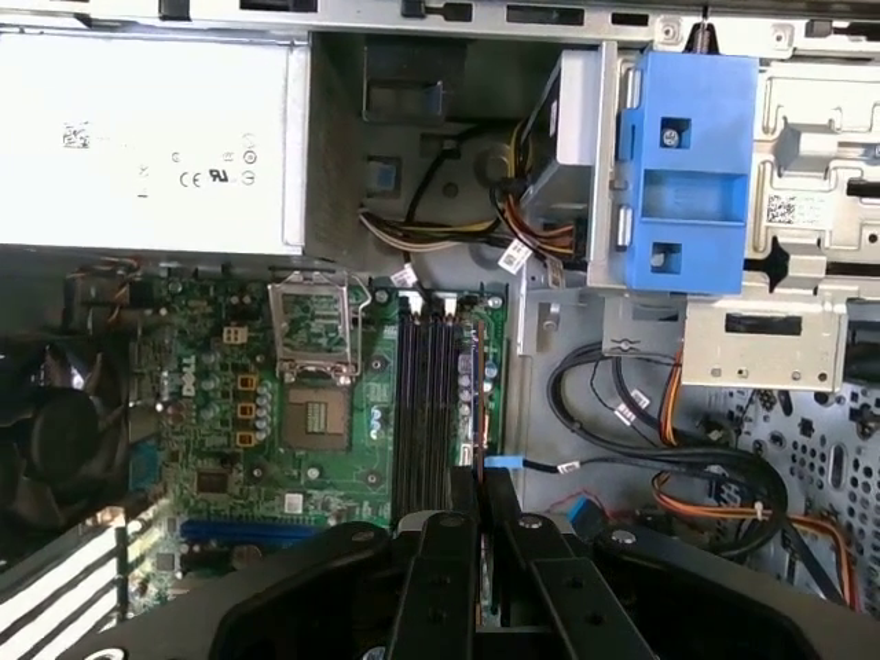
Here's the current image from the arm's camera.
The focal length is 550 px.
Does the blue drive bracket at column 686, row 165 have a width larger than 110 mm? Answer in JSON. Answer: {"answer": false}
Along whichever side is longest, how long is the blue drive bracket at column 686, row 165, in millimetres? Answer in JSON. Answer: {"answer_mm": 83}
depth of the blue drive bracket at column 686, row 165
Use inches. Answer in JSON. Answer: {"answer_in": 7}
